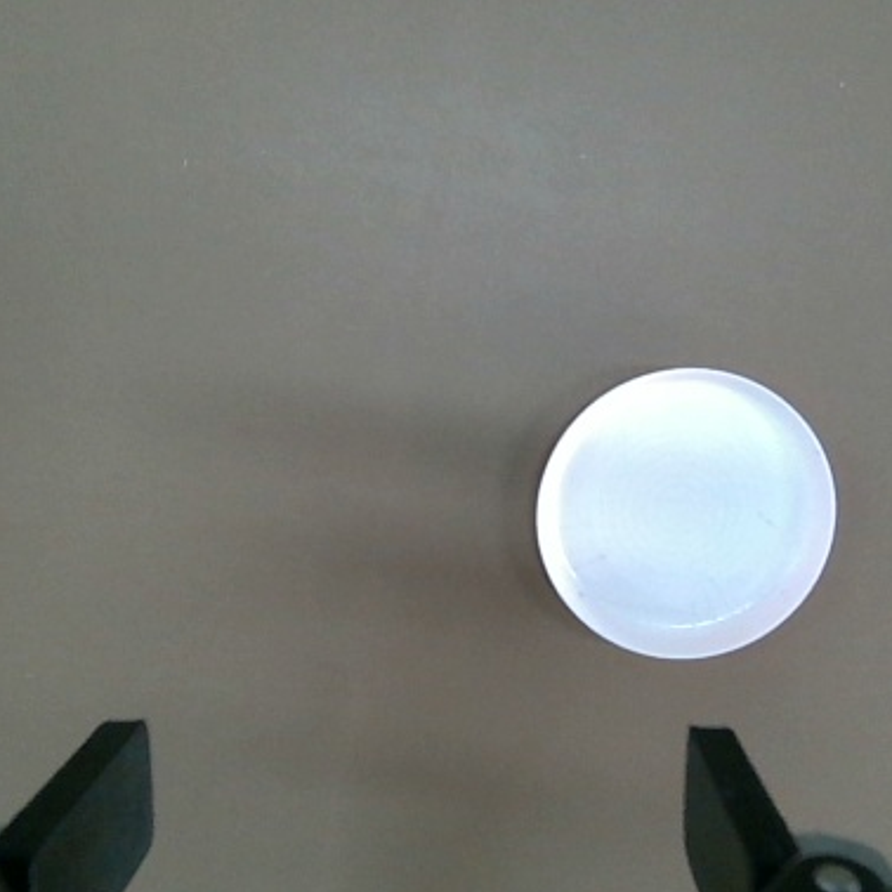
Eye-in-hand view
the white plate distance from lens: 57.6 centimeters
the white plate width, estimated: 18.4 centimeters
